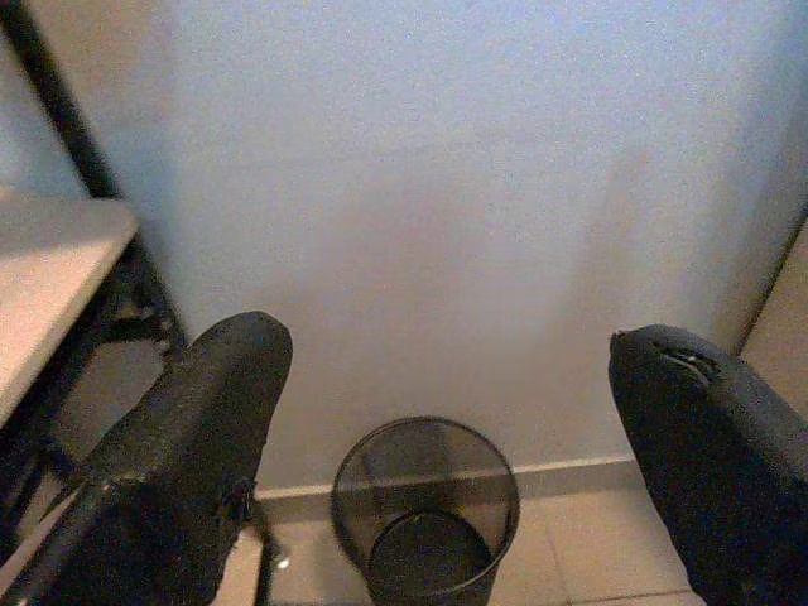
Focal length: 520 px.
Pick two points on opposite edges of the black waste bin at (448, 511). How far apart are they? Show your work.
Actual size: about 28.4 cm
Edge pixels: (332, 511), (518, 511)
Size in pixels = 518 - 332 = 186 px
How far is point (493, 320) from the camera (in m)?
0.708
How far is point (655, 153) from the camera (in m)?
0.579
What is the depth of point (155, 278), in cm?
56.0
